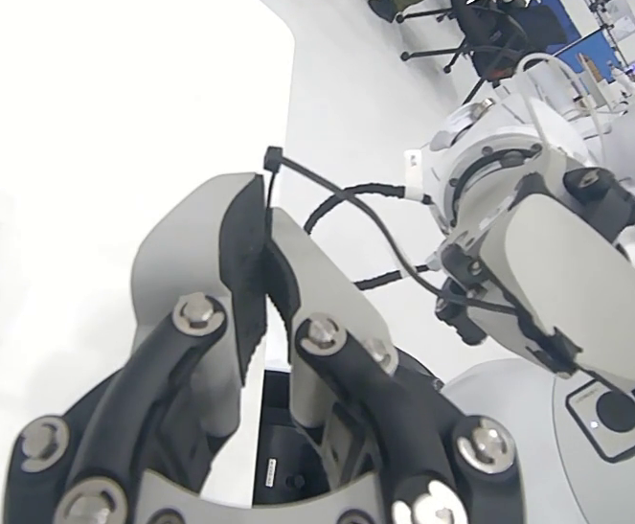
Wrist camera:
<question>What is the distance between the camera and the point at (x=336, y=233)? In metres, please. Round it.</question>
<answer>1.91 m</answer>
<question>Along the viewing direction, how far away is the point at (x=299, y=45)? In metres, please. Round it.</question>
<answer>2.12 m</answer>
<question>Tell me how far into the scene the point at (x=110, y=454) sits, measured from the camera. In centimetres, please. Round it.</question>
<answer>7 cm</answer>
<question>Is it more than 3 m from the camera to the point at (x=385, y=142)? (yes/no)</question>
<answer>No</answer>
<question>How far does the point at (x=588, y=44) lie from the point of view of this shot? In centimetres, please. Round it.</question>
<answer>464 cm</answer>
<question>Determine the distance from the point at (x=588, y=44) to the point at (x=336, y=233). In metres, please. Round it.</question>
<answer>4.33 m</answer>
